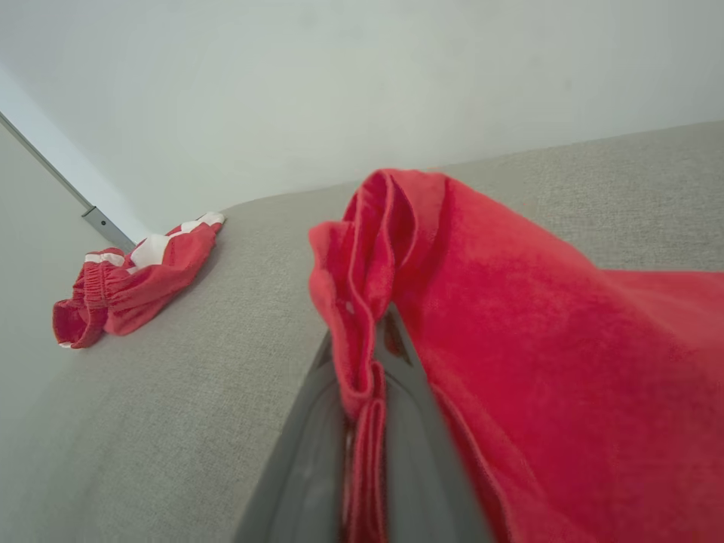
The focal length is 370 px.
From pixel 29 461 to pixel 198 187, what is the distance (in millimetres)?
673

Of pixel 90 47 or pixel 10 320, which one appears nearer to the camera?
pixel 90 47

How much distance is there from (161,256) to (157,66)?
461 mm

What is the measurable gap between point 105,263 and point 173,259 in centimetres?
6.8

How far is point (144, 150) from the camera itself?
888 mm

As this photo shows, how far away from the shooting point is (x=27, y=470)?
33.6 cm

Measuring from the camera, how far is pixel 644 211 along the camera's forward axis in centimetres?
20.9

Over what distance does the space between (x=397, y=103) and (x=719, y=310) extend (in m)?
0.48

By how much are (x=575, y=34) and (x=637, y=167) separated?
0.815ft

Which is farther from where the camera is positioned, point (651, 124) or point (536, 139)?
point (536, 139)

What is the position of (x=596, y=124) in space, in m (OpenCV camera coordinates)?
(0.288, -0.181, 0.446)

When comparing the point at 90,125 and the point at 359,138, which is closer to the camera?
the point at 359,138

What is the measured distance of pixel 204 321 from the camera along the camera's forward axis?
0.34 m

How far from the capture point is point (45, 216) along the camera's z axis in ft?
3.21

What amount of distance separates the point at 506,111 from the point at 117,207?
110.8 centimetres

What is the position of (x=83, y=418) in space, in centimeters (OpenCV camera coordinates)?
(-26.2, 13.8, 34.0)

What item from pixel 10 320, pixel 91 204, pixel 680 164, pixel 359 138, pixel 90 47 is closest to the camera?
pixel 680 164

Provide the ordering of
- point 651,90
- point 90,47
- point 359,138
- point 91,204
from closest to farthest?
point 651,90
point 359,138
point 90,47
point 91,204

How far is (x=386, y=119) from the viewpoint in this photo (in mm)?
566

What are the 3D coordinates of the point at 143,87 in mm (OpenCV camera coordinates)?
(-424, -357, 750)

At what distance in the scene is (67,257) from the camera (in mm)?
1016

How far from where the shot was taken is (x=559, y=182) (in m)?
0.27

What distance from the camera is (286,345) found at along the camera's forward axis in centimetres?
26.3
